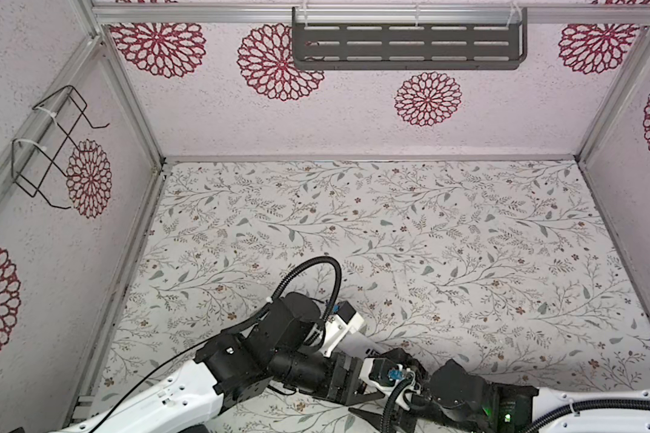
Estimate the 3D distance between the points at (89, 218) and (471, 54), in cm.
89.2
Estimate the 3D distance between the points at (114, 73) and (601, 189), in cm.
126.6
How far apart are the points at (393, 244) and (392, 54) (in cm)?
42.7
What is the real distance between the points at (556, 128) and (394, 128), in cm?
43.9
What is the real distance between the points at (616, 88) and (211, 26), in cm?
95.9
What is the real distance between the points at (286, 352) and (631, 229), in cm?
91.5
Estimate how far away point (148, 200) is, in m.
1.204
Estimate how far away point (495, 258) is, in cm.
103.9
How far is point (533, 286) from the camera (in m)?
0.988
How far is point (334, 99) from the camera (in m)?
1.143
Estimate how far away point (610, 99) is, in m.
1.122
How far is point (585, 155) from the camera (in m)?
1.252
